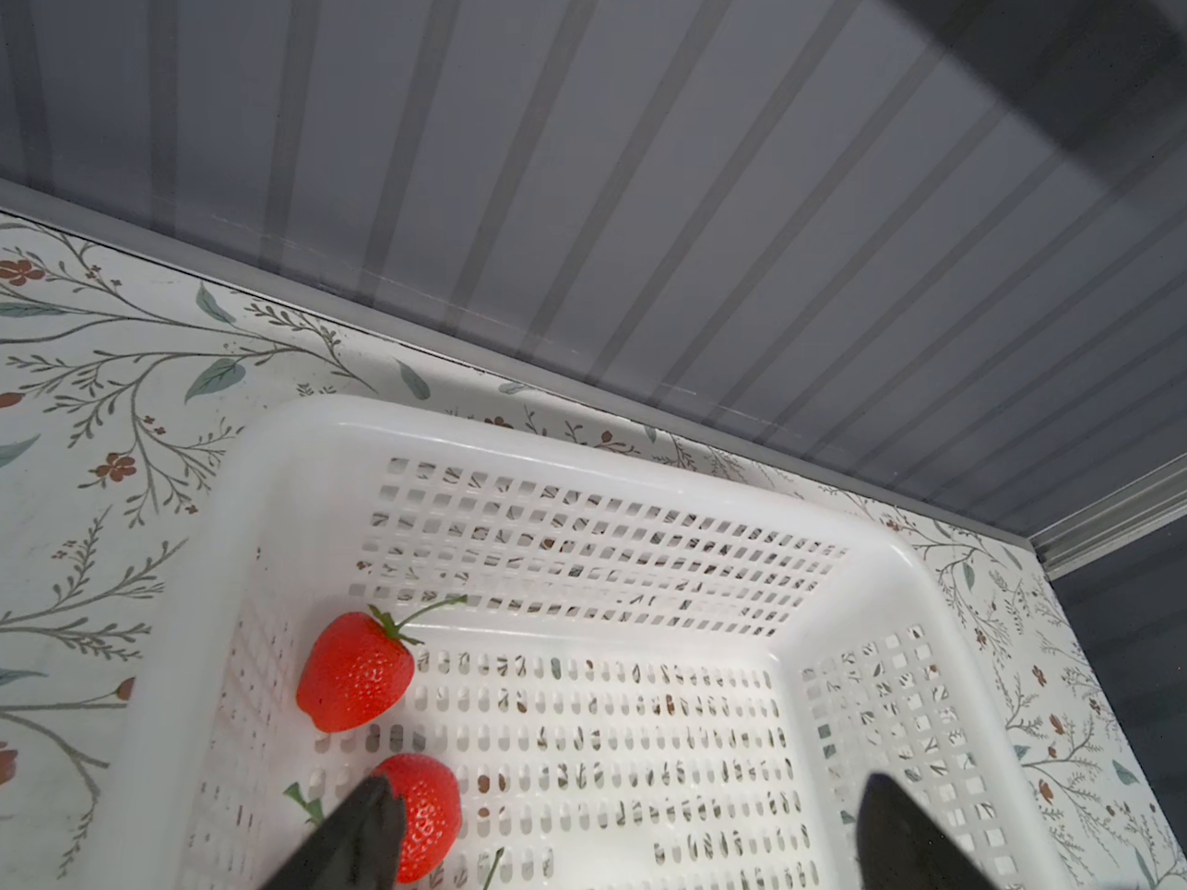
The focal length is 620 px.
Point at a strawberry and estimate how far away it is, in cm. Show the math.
Pixel: (357, 678)
Endpoints: (330, 623), (412, 677)
Size in the image = √((412 - 330)² + (677 - 623)²) = 98 px
Actual size ≈ 3.8 cm
Distance = focal length · actual size / size in the image = 620 · 3.8 / 98 = 24.0 cm
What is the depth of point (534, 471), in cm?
25.1
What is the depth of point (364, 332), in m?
0.377
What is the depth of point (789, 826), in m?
0.336
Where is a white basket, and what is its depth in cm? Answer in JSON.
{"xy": [701, 651], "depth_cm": 36.9}
